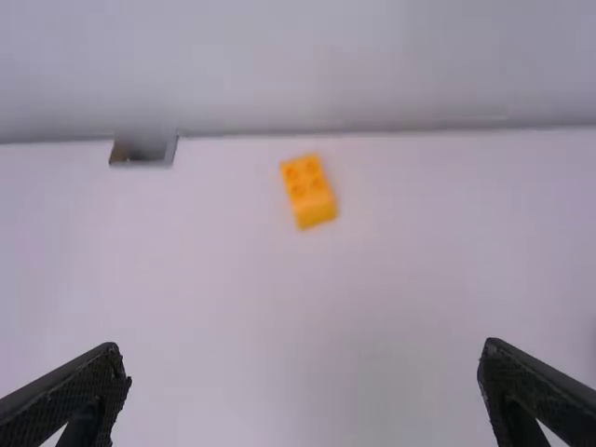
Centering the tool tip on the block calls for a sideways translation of 0.7cm to the right.
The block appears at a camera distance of 28.6cm.
